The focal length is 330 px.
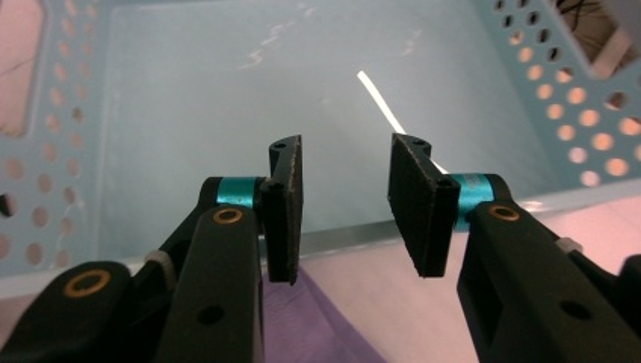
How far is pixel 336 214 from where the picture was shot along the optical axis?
0.18 metres

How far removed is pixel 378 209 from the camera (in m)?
0.18

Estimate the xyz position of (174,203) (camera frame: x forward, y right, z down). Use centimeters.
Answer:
(17.8, -7.9, 1.2)

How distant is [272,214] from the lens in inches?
3.21

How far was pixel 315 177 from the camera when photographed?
189 millimetres

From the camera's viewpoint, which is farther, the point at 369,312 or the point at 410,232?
the point at 369,312

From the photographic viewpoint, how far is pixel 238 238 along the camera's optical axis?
6.7cm

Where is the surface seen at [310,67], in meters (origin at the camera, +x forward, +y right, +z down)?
(0.220, -0.006, -0.076)

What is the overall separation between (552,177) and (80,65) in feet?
0.97

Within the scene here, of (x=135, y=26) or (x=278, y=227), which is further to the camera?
(x=135, y=26)

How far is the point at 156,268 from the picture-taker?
0.220ft

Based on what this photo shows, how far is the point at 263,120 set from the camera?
0.20m

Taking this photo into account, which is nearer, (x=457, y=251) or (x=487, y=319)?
(x=487, y=319)

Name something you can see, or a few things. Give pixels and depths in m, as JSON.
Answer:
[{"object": "basket floor", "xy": [212, 91], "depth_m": 0.207}]

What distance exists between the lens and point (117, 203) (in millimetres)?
176

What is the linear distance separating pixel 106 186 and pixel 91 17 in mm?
121

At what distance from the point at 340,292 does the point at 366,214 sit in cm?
4.5

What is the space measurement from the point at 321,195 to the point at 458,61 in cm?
14.4
